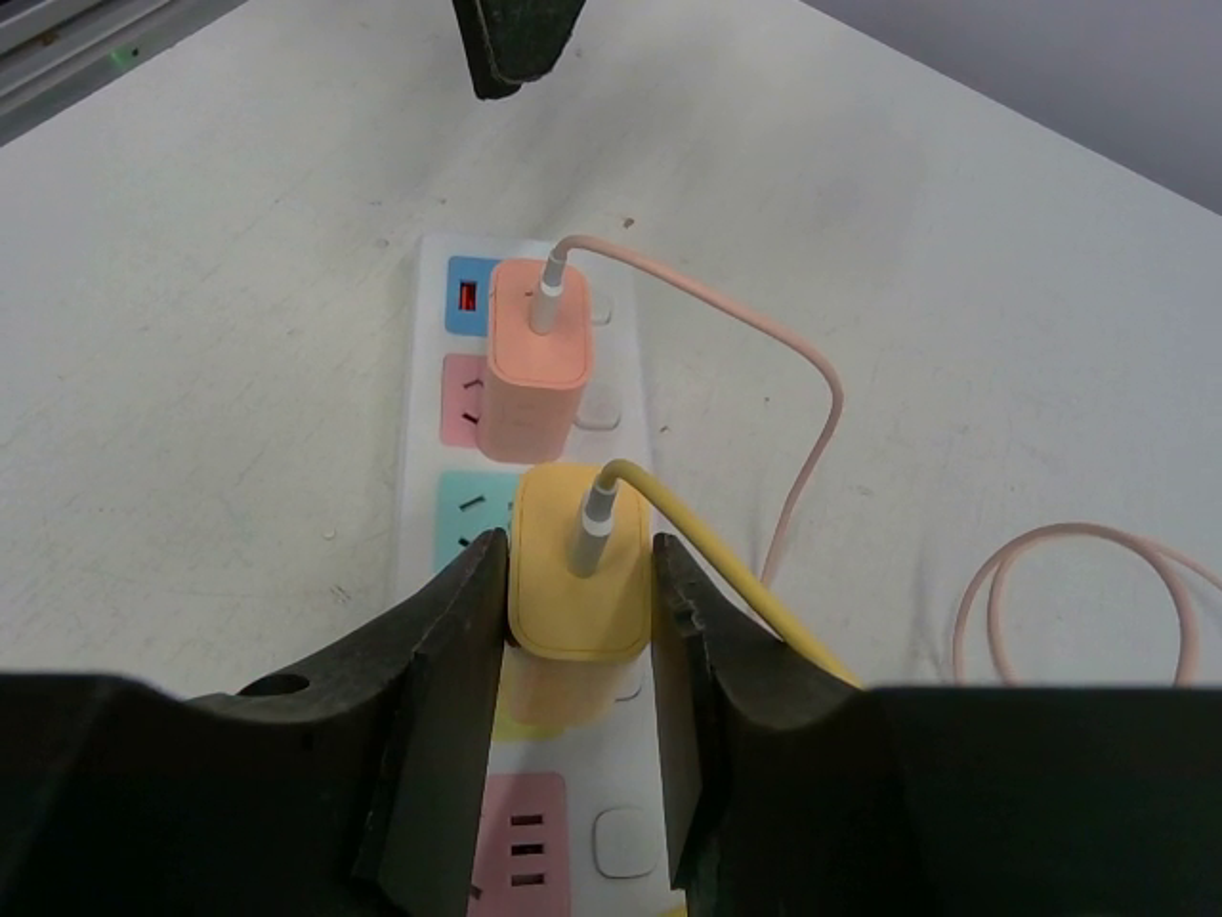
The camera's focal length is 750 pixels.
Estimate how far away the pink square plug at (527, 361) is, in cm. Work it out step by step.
Actual size ≈ 2.8 cm
Endpoints: (486, 358), (593, 366)
Size in the image = √((593 − 486)² + (366 − 358)²) = 107 px
Depth = focal length × actual size / size in the image = 750 × 2.8 / 107 = 19.6 cm
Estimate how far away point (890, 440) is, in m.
0.304
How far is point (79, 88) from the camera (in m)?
0.302
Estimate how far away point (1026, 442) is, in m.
0.321
